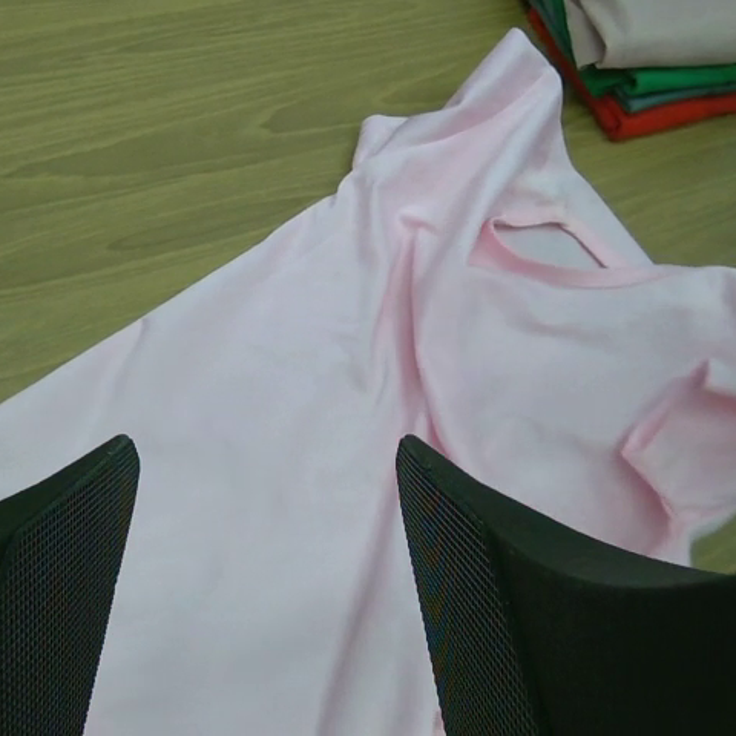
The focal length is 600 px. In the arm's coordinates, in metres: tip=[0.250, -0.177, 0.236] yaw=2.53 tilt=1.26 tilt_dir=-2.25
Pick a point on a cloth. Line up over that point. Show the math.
Cloth: pixel (463, 302)
Where the gripper would land: (210, 545)
Error right in the image ~ 0.175 m
Error up in the image ~ 0.173 m
Image right, in the arm's axes = (cos(yaw), sin(yaw)) = (cos(2.53), sin(2.53)) = (-0.819, 0.574)
Image up, in the arm's axes = (-sin(yaw), cos(yaw)) = (-0.574, -0.819)
Move = error right * image right + error up * image up = 0.175 * (-0.819, 0.574) + 0.173 * (-0.574, -0.819) = (-0.243, -0.041) m
Target = tip + move = (0.250, -0.177) + (-0.243, -0.041) = (0.007, -0.218) m
Distance to move = sqrt((-0.243)**2 + (-0.041)**2) = 0.246 m
Already lined up (within 0.02 m)? 0.246 >= 0.02, so no
